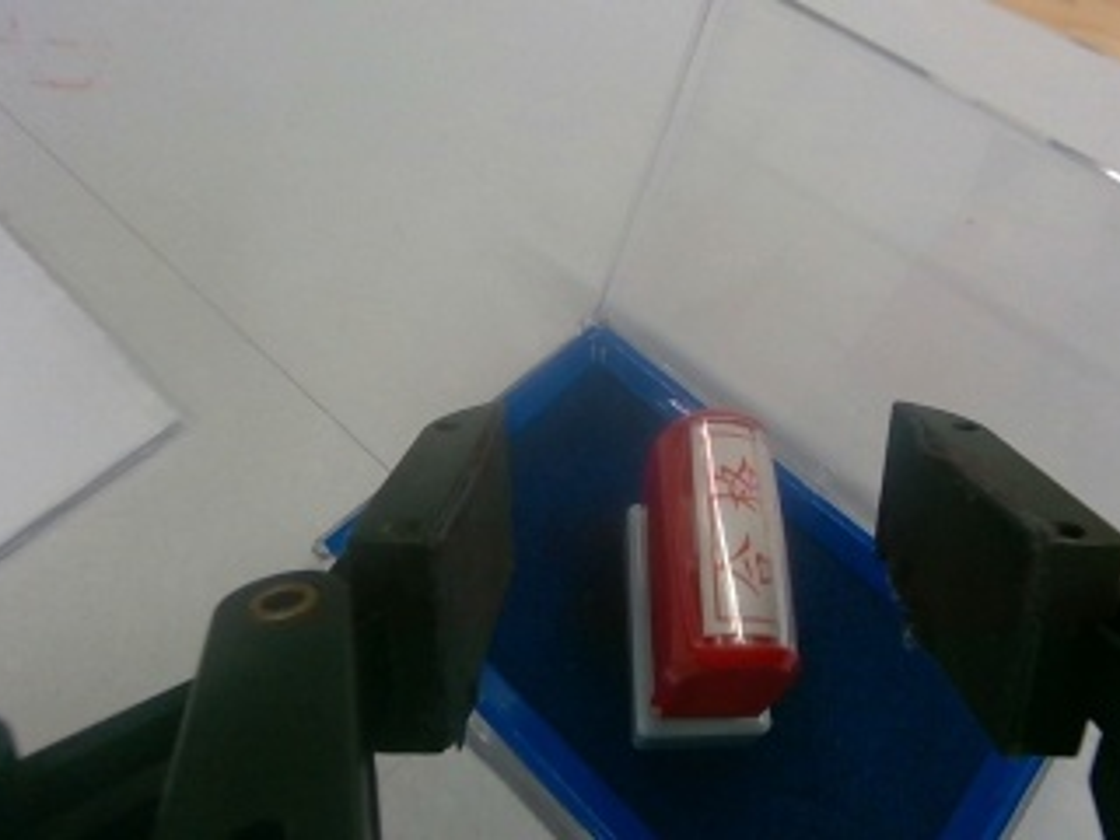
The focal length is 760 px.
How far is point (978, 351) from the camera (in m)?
0.213
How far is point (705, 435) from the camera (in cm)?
14.1
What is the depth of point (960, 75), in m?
0.279
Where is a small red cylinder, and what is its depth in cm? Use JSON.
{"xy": [726, 656], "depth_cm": 11.9}
